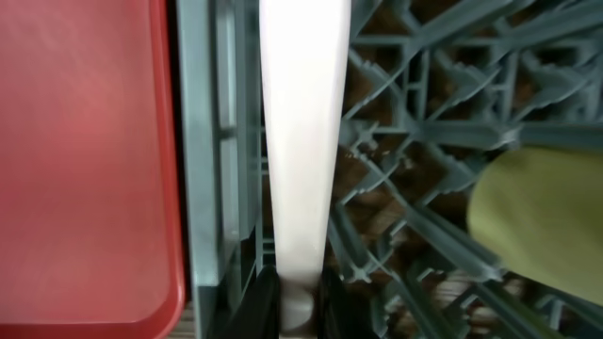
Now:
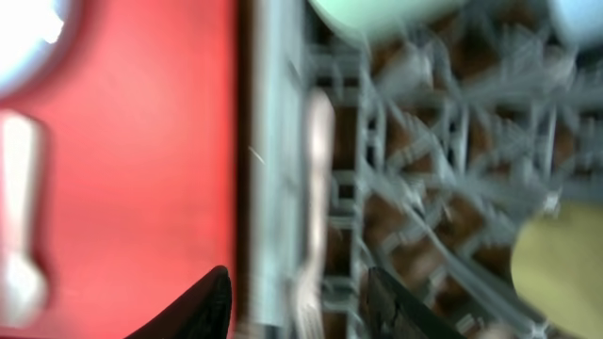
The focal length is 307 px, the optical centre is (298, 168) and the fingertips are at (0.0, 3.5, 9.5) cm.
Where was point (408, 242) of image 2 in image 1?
[365, 192]
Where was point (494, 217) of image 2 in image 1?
[453, 166]
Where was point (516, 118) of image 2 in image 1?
[478, 62]
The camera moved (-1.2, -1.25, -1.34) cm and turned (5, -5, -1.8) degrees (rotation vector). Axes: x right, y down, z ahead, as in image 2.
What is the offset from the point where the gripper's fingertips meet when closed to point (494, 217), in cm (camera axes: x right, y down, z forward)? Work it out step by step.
Match in image 1: (453, 166)
Lens distortion: small
Without the rotation = (453, 166) rotated by (-5, 5, 1.8) degrees = (489, 199)
Shift in y = 199 - 217 = -18 px
Pixels from centre = 199 - 168 = 31 px
Depth = (focal length × move down - pixels from centre × move ahead) / shift = (307 × (-1.25) - 31 × (-1.34)) / (-18) = (-383.75 - (-41.54)) / (-18) = -342.21 / (-18) = 19.0 cm
Right of the camera = (x - centre x) × depth / focal length = (494 - 298) × 19.0 / 307 = 12.1 cm
Down from the camera = (y - centre y) × depth / focal length = (217 - 168) × 19.0 / 307 = 3.0 cm
From the fingertips = (right, down, depth) - fingertips = (12.1, 3.0, 19.0) - (0.0, 3.5, 9.5) = (12.1, -0.5, 9.5) cm
If I closed now, would that point be between the fingertips? no
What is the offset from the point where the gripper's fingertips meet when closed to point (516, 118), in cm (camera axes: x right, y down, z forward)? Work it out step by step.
Match in image 1: (478, 62)
Lens distortion: small
Without the rotation = (478, 62) rotated by (-5, 5, 1.8) degrees = (514, 92)
Shift in y = 92 - 118 = -26 px
Pixels from centre = 92 - 168 = -76 px
Depth = (focal length × move down - pixels from centre × move ahead) / shift = (307 × (-1.25) - (-76) × (-1.34)) / (-26) = (-383.75 - 101.84) / (-26) = -485.59 / (-26) = 18.7 cm
Right of the camera ≈ 13.5 cm
Down from the camera ≈ -3.1 cm
From the fingertips = (right, down, depth) - fingertips = (13.5, -3.1, 18.7) - (0.0, 3.5, 9.5) = (13.5, -6.6, 9.2) cm
If I closed now, would that point be between the fingertips? no
